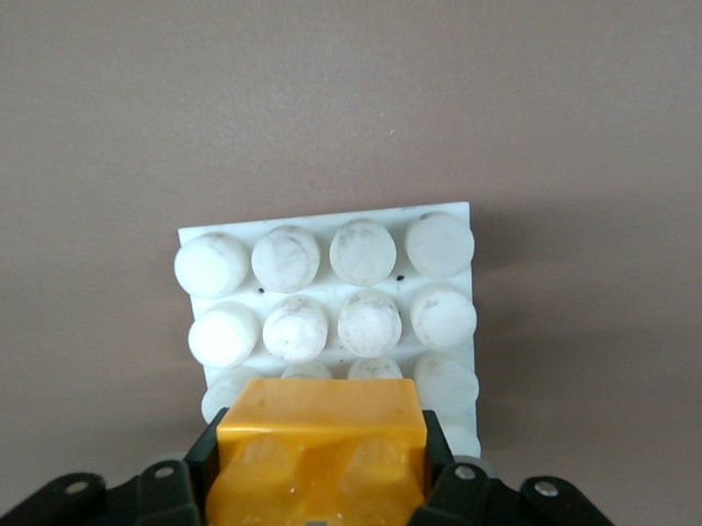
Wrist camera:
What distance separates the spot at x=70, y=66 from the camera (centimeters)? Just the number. 17.8
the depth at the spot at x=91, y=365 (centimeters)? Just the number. 20.7
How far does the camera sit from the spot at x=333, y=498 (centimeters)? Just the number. 11.9
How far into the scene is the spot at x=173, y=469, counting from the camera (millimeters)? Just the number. 113
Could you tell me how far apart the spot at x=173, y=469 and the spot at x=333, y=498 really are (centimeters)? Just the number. 4.4
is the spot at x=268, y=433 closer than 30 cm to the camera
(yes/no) Yes
